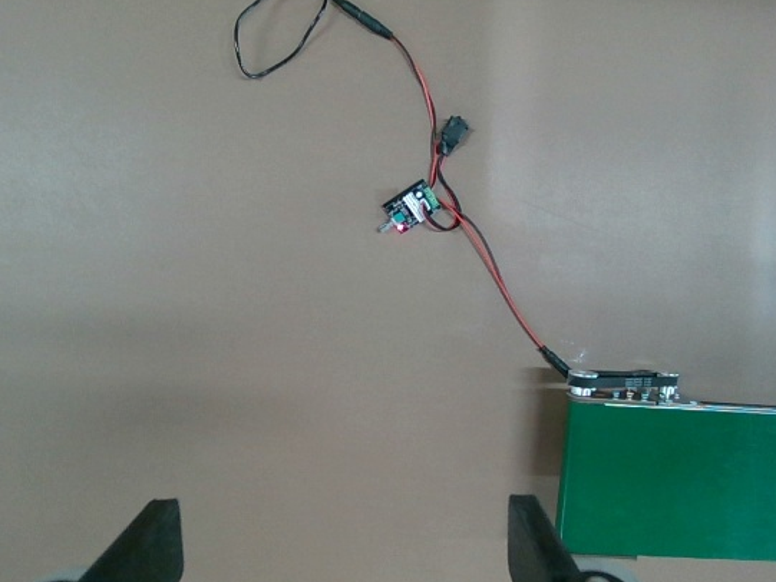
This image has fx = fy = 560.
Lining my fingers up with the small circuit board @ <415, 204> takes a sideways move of 4 centimetres right.
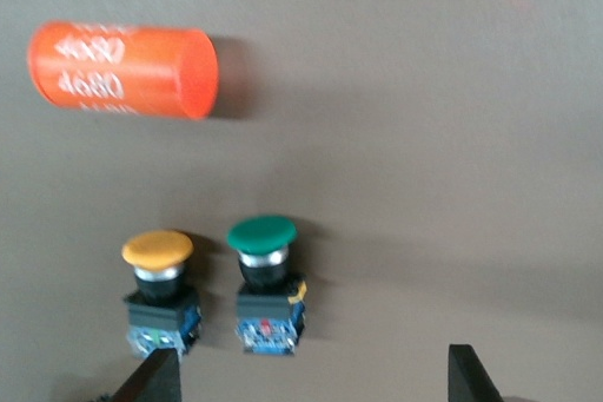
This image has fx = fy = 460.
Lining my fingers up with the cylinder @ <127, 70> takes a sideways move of 10 centimetres left.
